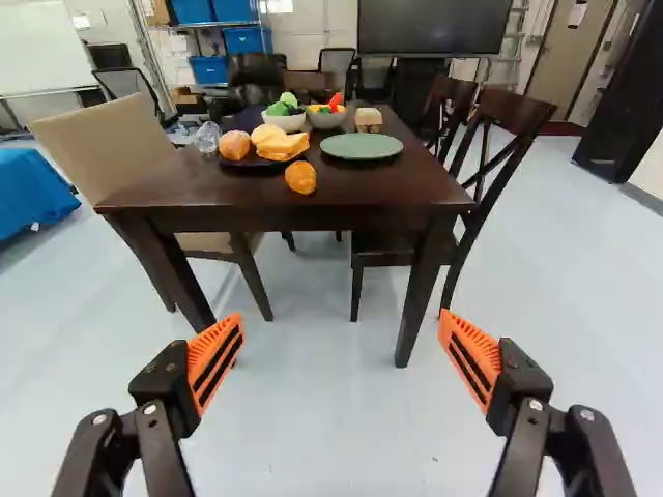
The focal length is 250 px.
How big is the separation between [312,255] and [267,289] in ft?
1.115

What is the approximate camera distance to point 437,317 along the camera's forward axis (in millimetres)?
1134

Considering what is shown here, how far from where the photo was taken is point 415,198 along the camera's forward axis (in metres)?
0.512

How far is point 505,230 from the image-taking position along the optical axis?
1691 mm

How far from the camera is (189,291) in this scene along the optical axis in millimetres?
673

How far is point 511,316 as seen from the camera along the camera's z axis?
3.752 feet

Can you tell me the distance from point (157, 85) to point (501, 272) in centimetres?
489.8

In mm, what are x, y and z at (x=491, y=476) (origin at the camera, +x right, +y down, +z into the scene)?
(439, 632, 703)

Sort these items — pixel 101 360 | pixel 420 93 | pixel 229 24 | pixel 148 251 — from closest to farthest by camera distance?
pixel 148 251
pixel 101 360
pixel 229 24
pixel 420 93

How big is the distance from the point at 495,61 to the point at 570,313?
4204 mm

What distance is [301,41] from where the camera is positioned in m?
3.216

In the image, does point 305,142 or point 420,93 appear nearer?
point 305,142

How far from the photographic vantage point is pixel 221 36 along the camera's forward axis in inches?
126.11

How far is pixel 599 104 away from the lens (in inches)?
92.32

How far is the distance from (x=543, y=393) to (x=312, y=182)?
491 millimetres

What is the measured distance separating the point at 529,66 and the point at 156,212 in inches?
210.46

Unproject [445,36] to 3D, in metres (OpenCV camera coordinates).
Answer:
(1.163, -2.484, 2.676)

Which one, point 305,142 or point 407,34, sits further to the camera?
point 407,34

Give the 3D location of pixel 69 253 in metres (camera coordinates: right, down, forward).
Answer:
(-1.745, -0.048, 1.554)

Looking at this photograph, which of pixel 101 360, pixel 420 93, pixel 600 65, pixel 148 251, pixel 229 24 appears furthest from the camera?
pixel 600 65

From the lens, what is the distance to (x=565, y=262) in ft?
4.732

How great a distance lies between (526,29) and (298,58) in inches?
129.00
